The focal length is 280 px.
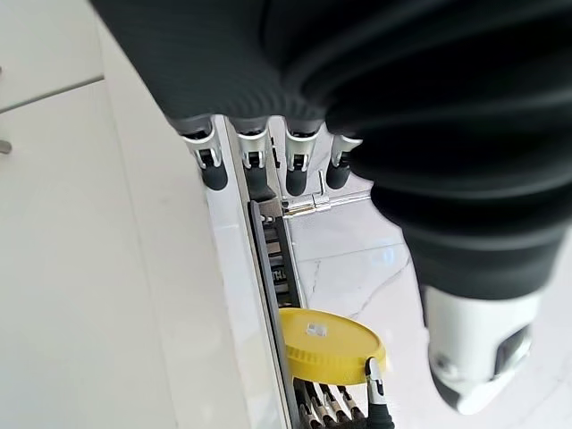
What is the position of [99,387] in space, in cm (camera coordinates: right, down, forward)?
(-14.9, 12.4, 21.8)

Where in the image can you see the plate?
(331, 343)

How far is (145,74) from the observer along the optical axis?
7.6 cm

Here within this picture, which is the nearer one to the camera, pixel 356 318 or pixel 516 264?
pixel 516 264

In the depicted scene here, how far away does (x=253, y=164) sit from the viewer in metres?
0.165

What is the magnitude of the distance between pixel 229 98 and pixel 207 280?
0.379 ft

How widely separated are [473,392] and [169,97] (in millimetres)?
149

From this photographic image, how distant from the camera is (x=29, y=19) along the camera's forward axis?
0.196 meters

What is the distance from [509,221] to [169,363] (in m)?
0.186

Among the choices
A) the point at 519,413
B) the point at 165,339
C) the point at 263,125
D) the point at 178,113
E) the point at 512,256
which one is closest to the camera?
the point at 512,256

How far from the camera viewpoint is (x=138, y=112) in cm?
17.0

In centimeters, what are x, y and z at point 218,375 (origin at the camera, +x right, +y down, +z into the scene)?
(-4.4, 8.9, 17.0)

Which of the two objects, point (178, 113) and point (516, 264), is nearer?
point (516, 264)

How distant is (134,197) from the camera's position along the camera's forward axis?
17.1cm

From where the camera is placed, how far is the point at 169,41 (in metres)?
0.064

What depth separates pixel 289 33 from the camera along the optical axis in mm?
51

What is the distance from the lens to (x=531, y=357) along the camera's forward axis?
0.708 m

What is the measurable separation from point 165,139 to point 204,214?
0.164 feet
